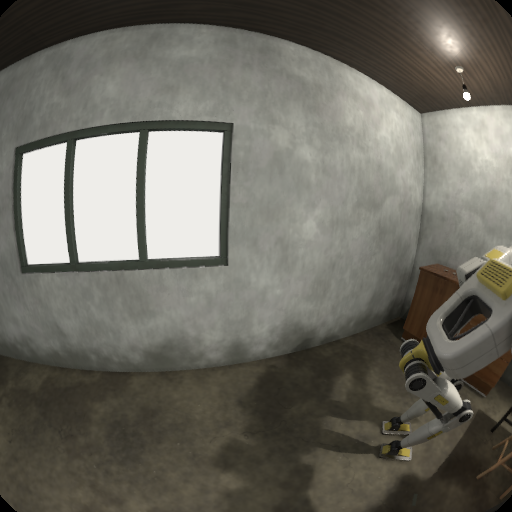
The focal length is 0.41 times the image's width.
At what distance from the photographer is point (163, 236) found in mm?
1219

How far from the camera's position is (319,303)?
5.474 feet

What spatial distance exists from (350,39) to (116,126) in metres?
1.718

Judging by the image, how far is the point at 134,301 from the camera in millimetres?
1186

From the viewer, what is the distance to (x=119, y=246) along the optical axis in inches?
44.78

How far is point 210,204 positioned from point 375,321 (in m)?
2.107

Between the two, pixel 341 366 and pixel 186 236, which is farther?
pixel 341 366

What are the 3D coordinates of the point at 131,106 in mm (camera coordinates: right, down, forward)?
(-734, -882, 872)

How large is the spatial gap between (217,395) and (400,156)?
103.16 inches

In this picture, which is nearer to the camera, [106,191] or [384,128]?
[106,191]

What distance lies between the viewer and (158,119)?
3.135 ft

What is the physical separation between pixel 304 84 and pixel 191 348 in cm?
210.6

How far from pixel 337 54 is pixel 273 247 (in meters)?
1.708

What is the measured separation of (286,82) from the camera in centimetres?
110.8

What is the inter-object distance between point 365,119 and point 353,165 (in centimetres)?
48.5

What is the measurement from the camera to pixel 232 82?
3.327 feet

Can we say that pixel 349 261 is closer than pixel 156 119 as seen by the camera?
No

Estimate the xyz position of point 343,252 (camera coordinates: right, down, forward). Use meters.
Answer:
(0.709, -0.028, 1.613)

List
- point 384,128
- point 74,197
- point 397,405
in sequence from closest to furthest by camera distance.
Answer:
point 74,197 < point 397,405 < point 384,128

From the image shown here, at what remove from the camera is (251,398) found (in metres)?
1.224

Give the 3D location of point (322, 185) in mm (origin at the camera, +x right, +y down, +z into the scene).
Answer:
(474, -502, 1397)

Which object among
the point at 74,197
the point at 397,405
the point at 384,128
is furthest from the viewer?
the point at 384,128

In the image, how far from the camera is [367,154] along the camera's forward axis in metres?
1.458
